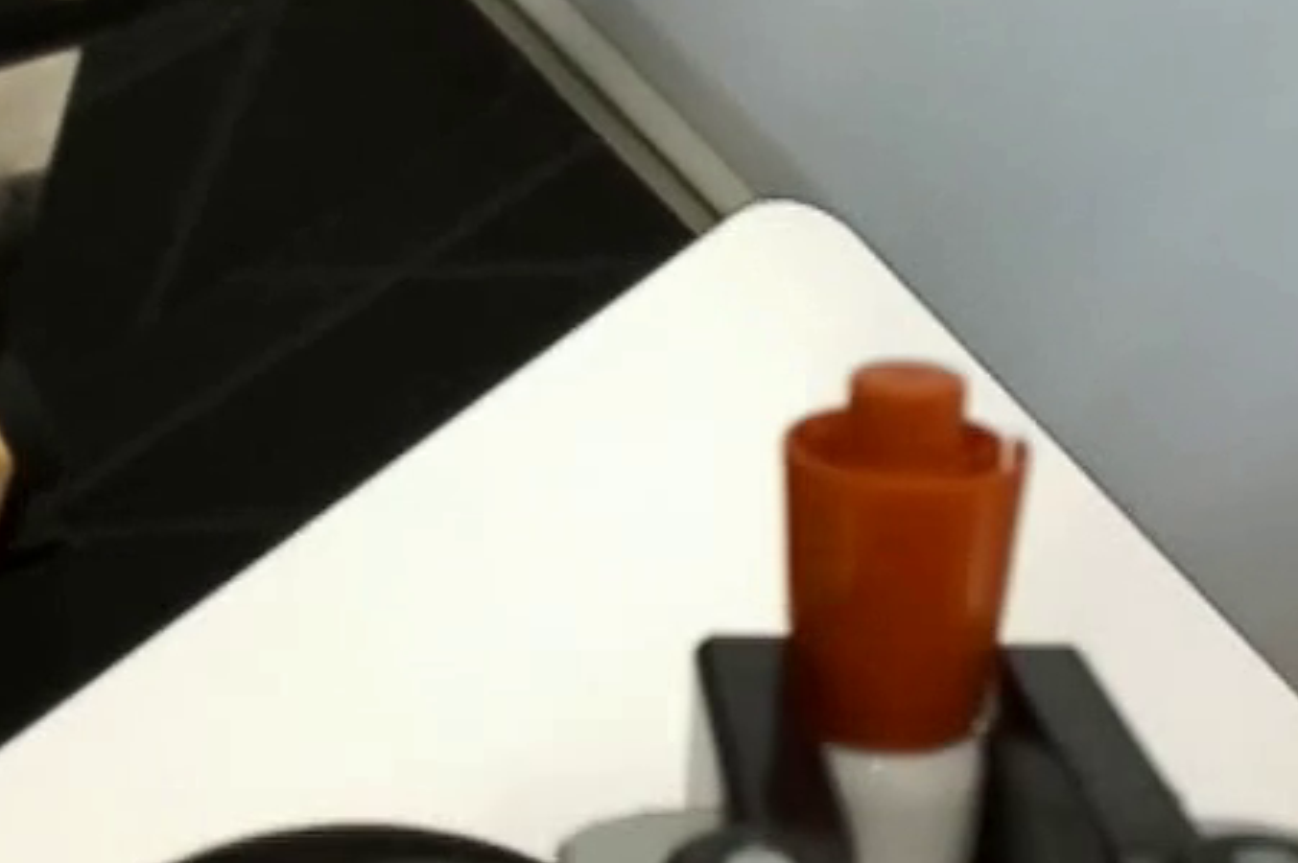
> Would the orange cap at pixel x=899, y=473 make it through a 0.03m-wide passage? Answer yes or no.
yes
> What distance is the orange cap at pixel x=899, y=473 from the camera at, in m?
0.168m
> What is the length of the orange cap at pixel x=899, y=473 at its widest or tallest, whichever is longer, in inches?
1.2in
